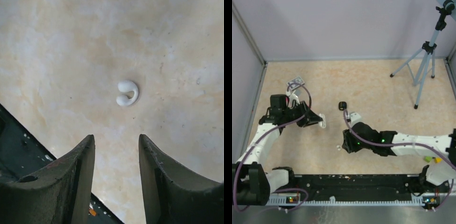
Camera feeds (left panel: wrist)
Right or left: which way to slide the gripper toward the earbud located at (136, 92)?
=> Right, as far as I can tell.
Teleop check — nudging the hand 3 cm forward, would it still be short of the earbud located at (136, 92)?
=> Yep.
